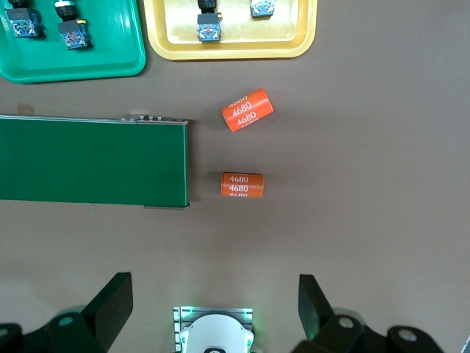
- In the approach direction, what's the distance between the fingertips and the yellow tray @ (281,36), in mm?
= 340
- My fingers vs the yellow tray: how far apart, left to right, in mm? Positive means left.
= -89
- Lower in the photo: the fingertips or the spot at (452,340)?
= the spot at (452,340)
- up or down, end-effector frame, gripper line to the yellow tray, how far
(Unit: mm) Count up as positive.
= 258
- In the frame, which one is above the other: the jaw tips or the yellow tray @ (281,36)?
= the yellow tray @ (281,36)
